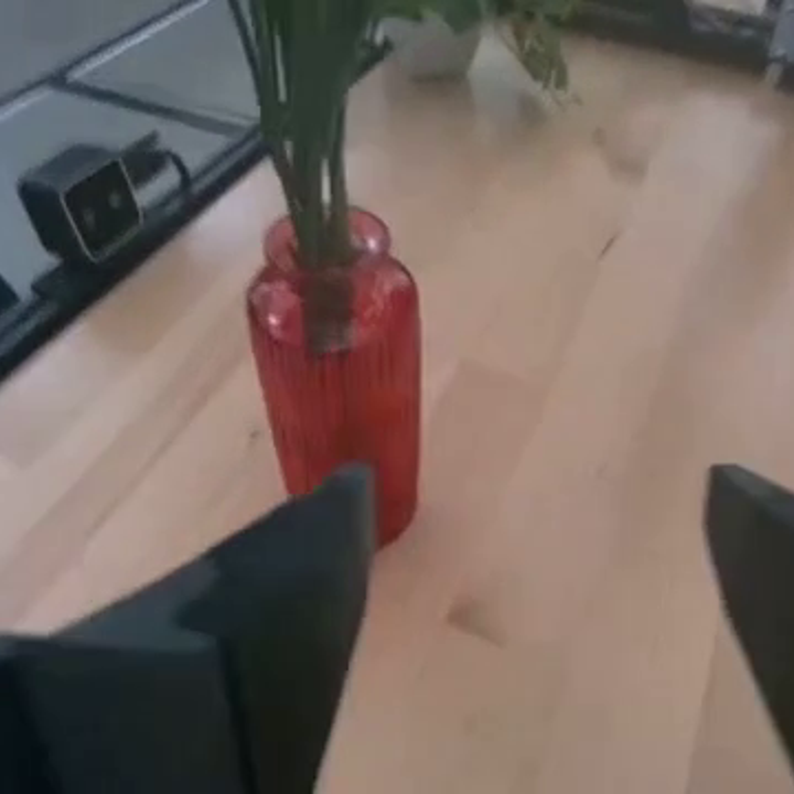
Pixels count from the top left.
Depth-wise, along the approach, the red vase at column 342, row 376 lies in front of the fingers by 110 millimeters.
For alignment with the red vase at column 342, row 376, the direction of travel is left.
